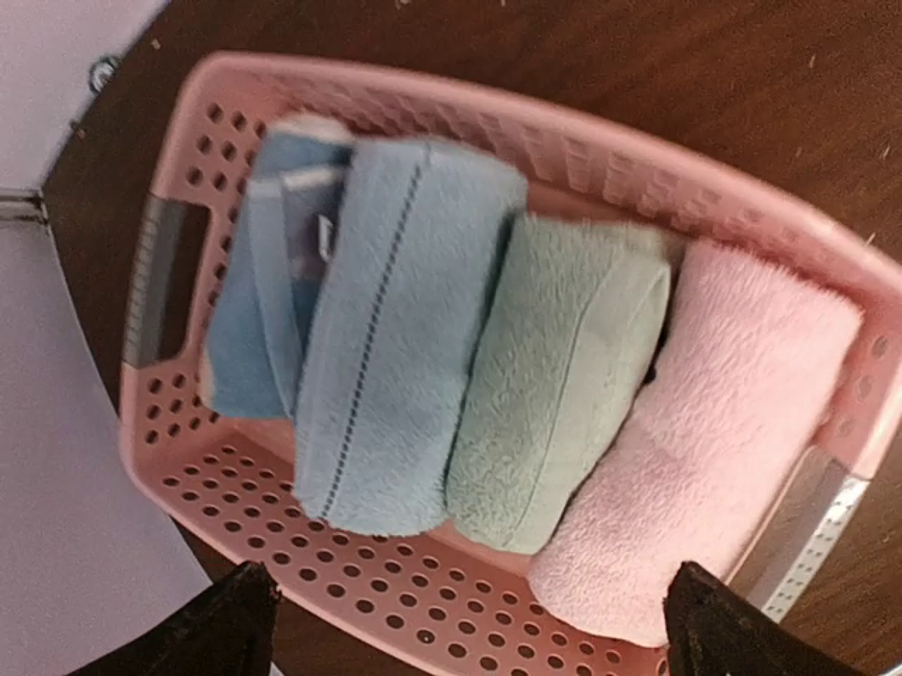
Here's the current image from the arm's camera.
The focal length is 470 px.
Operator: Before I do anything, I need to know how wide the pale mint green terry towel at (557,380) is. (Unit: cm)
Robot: 5.9 cm wide.
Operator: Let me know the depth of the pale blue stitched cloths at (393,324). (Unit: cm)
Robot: Somewhere near 16.1 cm.
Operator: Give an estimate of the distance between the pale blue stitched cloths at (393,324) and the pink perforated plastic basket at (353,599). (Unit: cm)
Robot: It comes to 12.3 cm.
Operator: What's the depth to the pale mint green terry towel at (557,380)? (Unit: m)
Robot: It's roughly 0.154 m from the lens.
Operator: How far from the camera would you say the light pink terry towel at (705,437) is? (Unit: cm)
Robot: The light pink terry towel at (705,437) sits about 13.7 cm away.
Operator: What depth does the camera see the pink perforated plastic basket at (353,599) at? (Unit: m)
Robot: I'd say 0.185 m.
